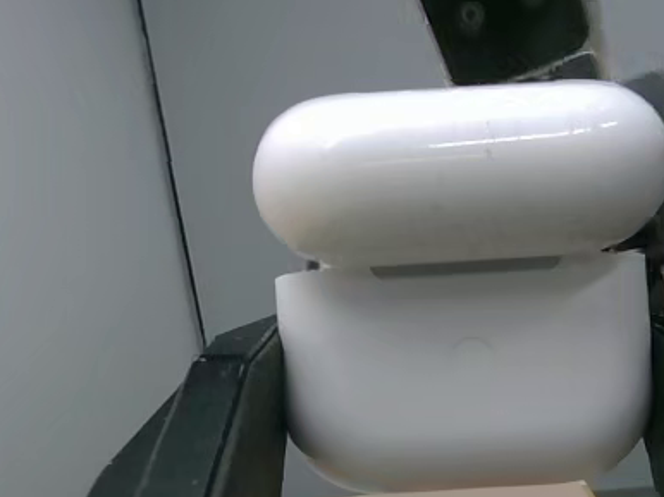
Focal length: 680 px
Looking at this photo, what's the depth of pixel <584, 33>, in centimeters? No need to be exact.
=> 17 centimetres
What depth does the camera see pixel <609, 186> at, in centimeters? No need to be exact.
=> 8 centimetres
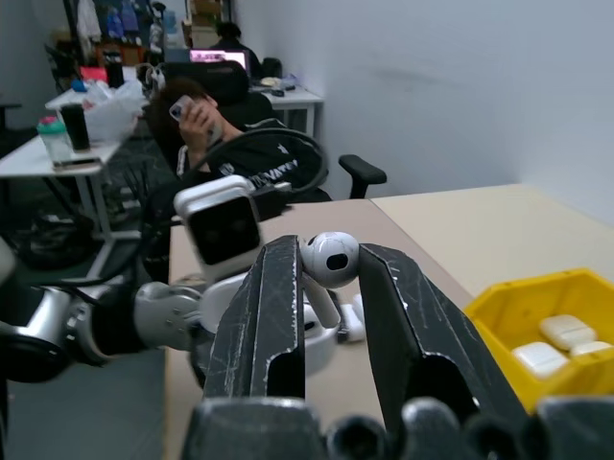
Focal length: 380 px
Looking at this photo, what's the depth of pixel <82, 155>, in centimeters? No need to be exact.
=> 132 centimetres
What depth does the camera see pixel <185, 328> at, in centimeters? No need to be exact.
=> 30 centimetres
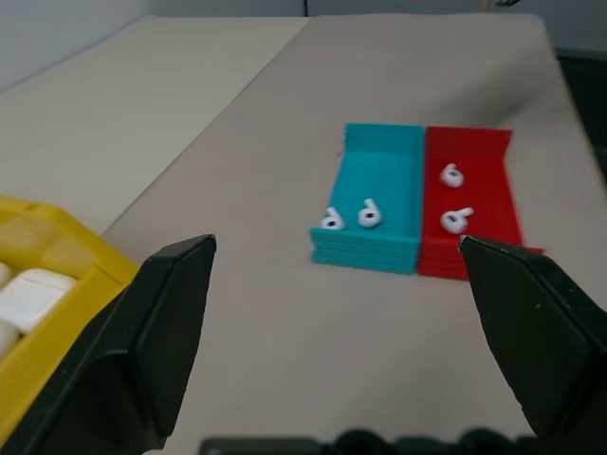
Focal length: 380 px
Looking at this photo, what's the depth of pixel <333, 174>, in centimeters? No need to be exact.
=> 34 centimetres
What depth does the camera see pixel <65, 319> at, in centimeters? No need to be exact.
=> 21 centimetres
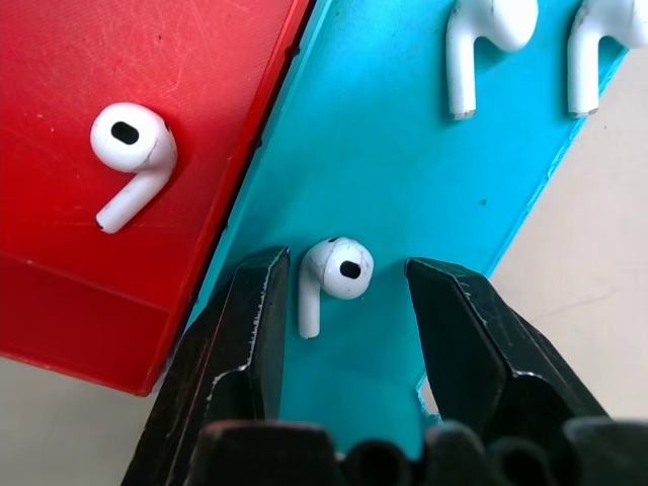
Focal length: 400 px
Looking at this photo, what's the depth of pixel <466, 218>, in centimeters? No need to be exact.
=> 10 centimetres
What depth does the camera see pixel <459, 209> at, in centimeters? No need to be exact.
=> 10 centimetres
